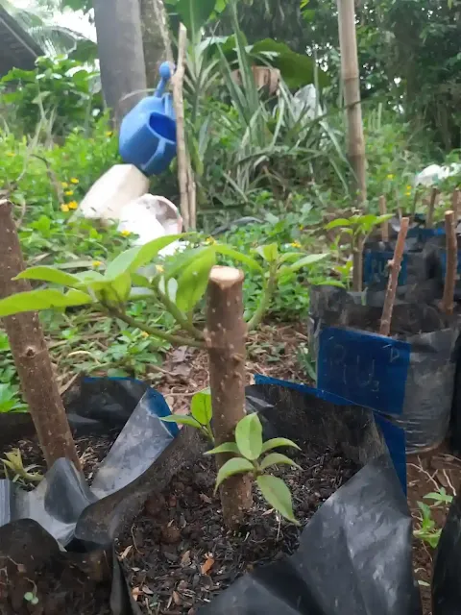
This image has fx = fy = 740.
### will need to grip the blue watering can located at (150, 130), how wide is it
around 19 cm

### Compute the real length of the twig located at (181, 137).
around 63 cm

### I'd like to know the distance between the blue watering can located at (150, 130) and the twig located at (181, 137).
around 26 cm

